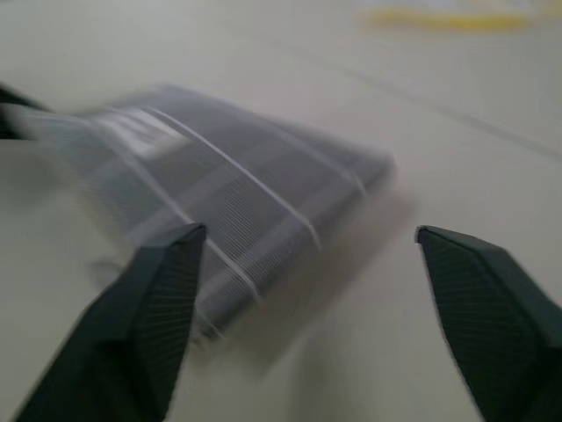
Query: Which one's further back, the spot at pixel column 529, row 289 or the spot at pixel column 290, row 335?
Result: spot at pixel column 290, row 335
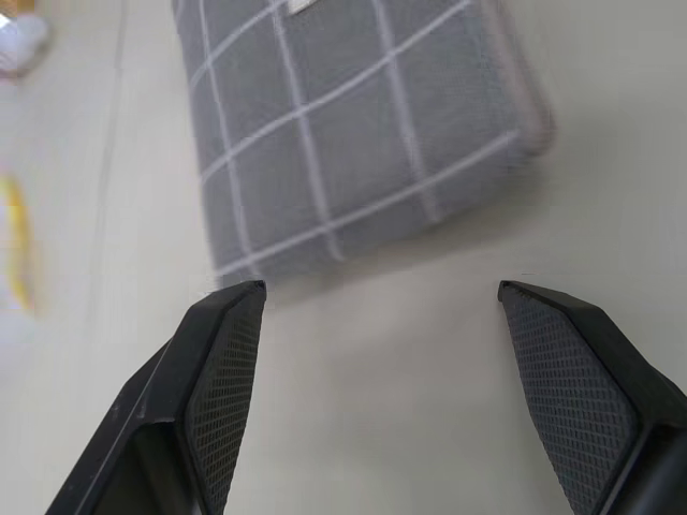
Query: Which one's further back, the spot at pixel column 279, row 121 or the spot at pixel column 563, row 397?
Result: spot at pixel column 279, row 121
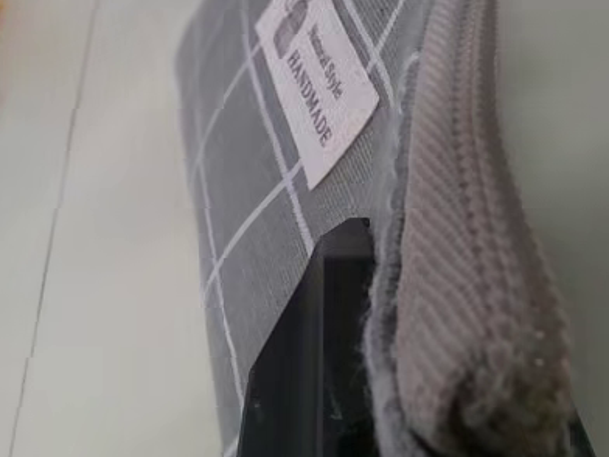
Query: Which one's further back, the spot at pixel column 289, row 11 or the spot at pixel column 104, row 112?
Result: spot at pixel column 104, row 112
